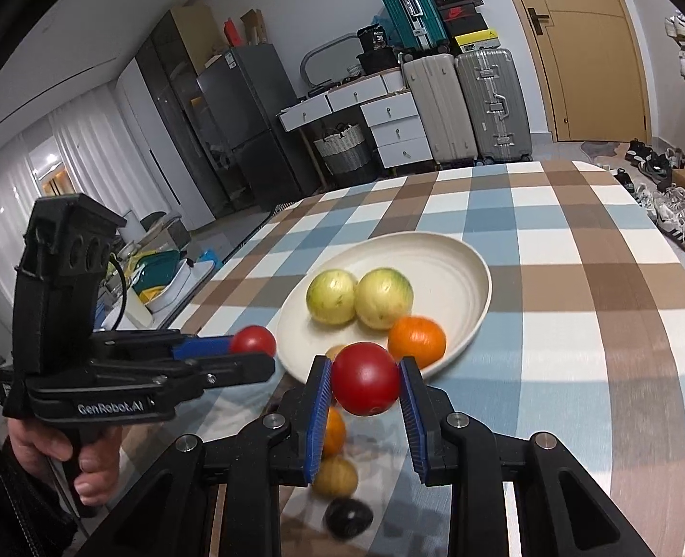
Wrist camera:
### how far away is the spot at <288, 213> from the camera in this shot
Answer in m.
Approx. 0.65 m.

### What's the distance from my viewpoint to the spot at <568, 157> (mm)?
Approx. 1302 mm.

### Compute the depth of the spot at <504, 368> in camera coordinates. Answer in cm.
Approx. 17 cm.

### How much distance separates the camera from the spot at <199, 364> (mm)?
Approx. 135 mm.

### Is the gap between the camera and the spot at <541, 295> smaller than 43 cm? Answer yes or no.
Yes.

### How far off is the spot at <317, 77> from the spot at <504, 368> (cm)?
Approx. 248 cm.

